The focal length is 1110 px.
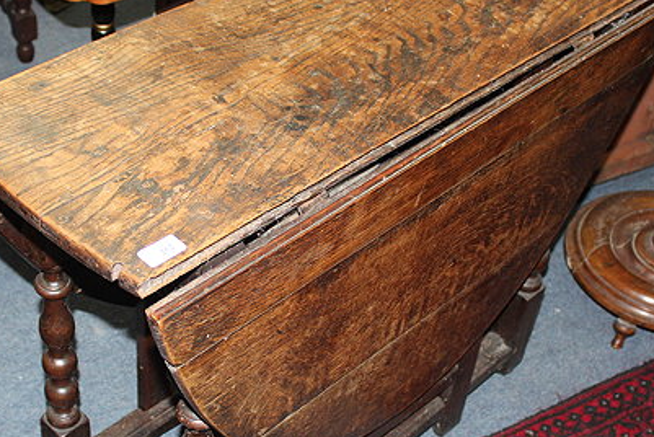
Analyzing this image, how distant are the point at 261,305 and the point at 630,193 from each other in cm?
167

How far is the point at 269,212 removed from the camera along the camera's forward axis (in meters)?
1.49

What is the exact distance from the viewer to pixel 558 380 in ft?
8.52

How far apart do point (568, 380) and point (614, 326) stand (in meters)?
0.20

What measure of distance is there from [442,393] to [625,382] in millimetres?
507

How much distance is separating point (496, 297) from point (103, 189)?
0.91m

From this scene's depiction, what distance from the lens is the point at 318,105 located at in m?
1.67

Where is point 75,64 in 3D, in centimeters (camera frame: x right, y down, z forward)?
(-38, -24, 168)

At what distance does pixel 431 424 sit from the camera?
7.76 ft

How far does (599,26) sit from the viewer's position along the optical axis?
1935 millimetres

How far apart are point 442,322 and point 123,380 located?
835 mm

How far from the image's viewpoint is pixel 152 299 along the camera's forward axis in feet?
6.56

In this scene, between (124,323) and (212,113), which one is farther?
(124,323)

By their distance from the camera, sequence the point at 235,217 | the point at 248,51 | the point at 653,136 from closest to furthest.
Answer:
the point at 235,217 → the point at 248,51 → the point at 653,136

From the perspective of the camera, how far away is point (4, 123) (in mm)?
1543

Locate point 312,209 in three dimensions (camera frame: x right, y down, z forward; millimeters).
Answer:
(-20, -12, 1530)

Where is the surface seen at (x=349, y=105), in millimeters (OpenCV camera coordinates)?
(34, -171, 1678)

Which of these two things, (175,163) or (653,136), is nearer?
(175,163)

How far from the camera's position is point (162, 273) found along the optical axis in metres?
1.38

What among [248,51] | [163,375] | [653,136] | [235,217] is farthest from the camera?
[653,136]

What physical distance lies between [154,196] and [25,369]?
3.65ft

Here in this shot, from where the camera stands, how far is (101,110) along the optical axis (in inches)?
63.0

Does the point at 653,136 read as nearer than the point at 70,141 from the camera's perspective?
No
